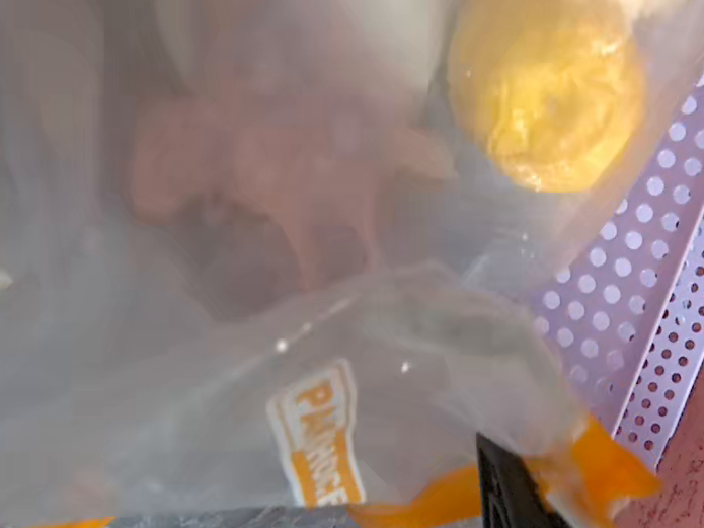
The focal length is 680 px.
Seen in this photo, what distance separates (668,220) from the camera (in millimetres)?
331

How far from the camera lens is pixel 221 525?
244 millimetres

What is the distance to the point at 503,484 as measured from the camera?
152 millimetres

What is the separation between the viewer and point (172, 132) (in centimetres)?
18.3

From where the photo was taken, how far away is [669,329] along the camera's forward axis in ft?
1.764

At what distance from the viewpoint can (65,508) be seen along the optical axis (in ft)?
0.630

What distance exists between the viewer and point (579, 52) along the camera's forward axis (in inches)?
8.72

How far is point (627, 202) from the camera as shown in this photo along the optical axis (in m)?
0.347

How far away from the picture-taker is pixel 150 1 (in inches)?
6.70
